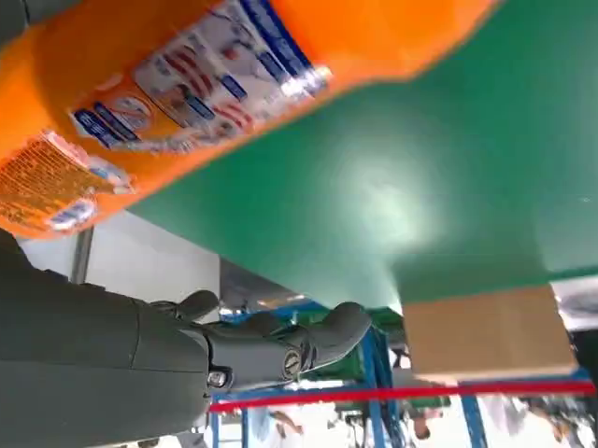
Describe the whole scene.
A dark grey robotic gripper reaches in from the lower left, beneath an orange bottle with a printed label that fills the upper left. Behind them is a shiny green surface with a plain brown block-like object near its lower edge. The blurry background has blue frames, a red bar and what look like people in a bright indoor space.
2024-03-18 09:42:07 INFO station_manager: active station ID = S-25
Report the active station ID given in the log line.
The active station ID is S-25.
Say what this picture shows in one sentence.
A tilted close-up shows a dark robotic gripper near an orange labelled bottle, with a green surface and a blurry, busy room behind.
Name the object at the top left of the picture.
An orange bottle with a label
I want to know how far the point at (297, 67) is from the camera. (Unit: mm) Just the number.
128
